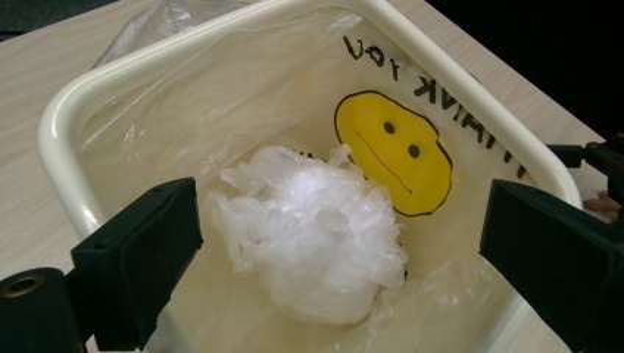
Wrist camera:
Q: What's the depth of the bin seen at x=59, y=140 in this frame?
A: ~3.9 inches.
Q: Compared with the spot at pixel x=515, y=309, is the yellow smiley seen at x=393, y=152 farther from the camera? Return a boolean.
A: True
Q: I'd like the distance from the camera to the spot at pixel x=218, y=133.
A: ~7.2 inches.
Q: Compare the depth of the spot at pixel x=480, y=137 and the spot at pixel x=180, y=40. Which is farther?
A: The spot at pixel x=480, y=137.
